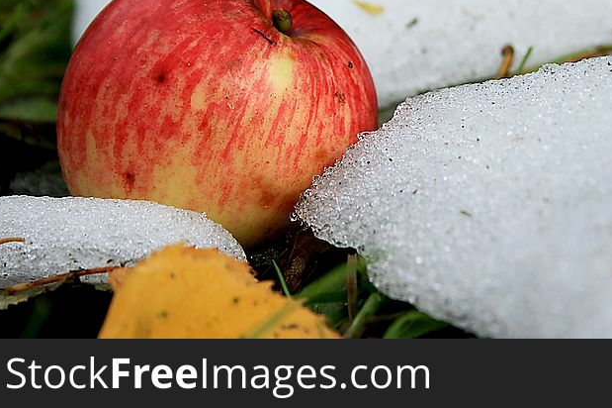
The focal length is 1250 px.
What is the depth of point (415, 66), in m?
0.32
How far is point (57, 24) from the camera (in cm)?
38.5
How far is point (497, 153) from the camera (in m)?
0.24
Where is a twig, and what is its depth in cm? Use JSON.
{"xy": [610, 50], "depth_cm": 31.5}
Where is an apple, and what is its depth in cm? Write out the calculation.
Position in the image: (212, 98)
Opposite edges: (60, 104), (375, 92)
Size in pixels = sqrt((375 - 60)^2 + (104 - 92)^2) = 315 px
Physical size: about 6.4 cm
Depth = focal length * physical size / size in pixels = 1250 * 6.4 / 315 = 25.4 cm
